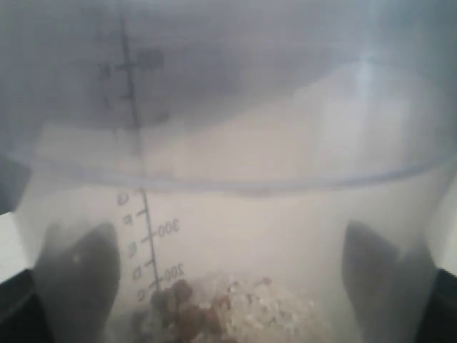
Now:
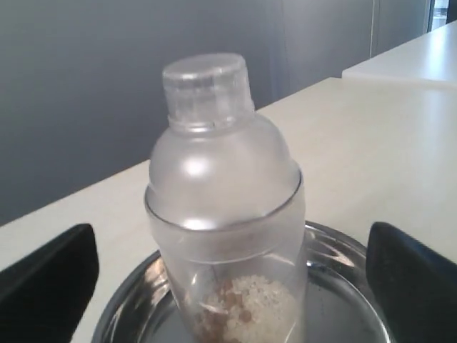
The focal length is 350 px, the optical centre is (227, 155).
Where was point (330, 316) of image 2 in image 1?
out of view
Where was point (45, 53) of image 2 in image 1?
out of view
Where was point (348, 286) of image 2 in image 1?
out of view
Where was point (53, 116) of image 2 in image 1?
out of view
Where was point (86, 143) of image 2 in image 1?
out of view
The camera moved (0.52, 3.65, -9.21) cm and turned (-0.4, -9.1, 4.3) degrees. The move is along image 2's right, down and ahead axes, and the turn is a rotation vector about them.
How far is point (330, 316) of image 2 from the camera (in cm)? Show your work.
Match in image 1: out of view, so can't triangulate
Depth ~ 29.1 cm
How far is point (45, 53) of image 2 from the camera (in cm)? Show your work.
Match in image 1: out of view, so can't triangulate
Depth ~ 73.2 cm
